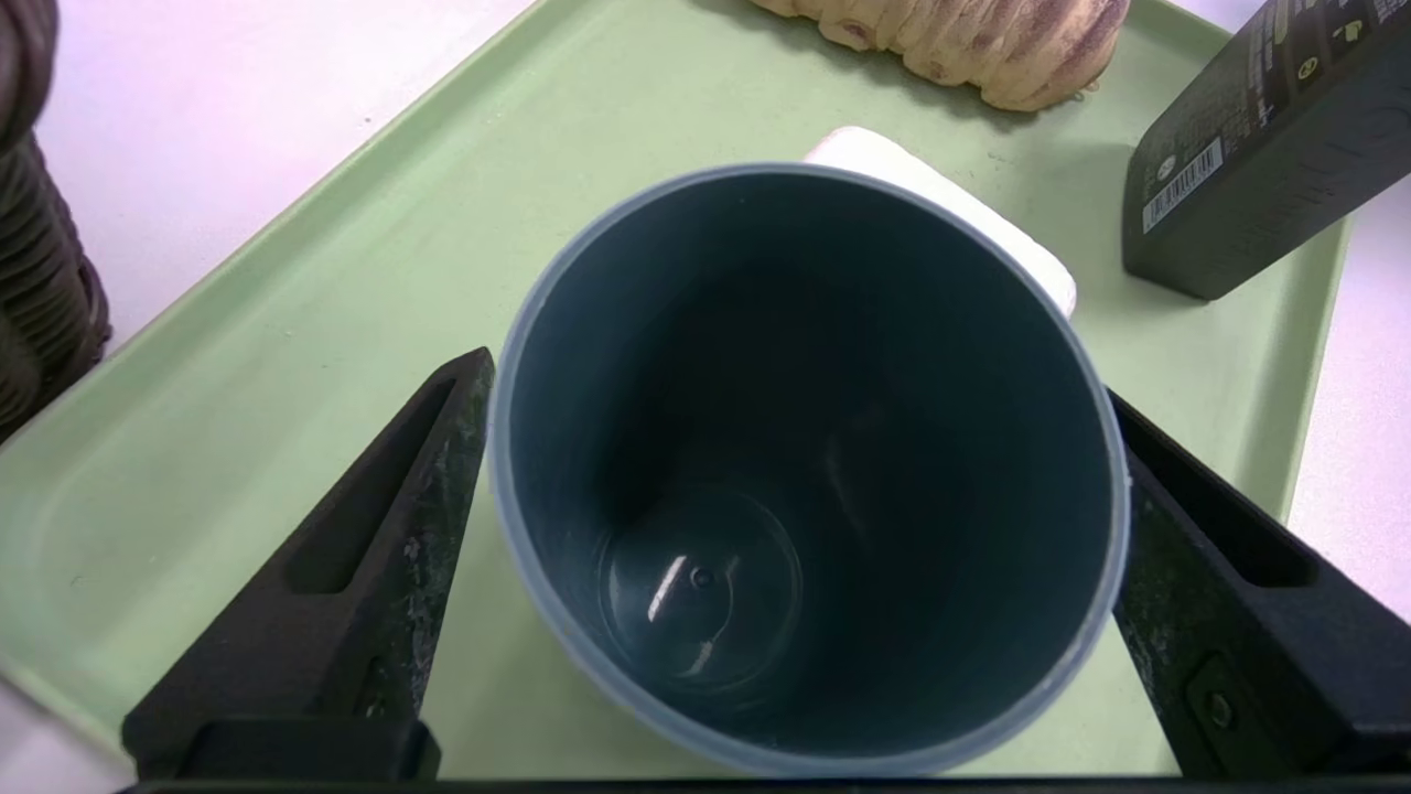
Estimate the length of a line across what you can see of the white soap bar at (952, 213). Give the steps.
True size: about 8.0 cm
Edge pixels: (827, 138), (1075, 286)
Size in the image = sqrt((1075 - 827)^2 + (286 - 138)^2) = 289 px
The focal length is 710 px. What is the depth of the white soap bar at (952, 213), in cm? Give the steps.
Distance from the camera = focal length * true size / size in the image = 710 * 8.0 / 289 = 19.7 cm
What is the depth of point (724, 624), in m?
0.16
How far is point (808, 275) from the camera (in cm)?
10.7
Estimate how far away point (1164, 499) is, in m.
0.09
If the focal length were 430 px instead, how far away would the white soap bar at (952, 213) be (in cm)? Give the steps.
Distance from the camera = focal length * true size / size in the image = 430 * 8.0 / 289 = 11.9 cm
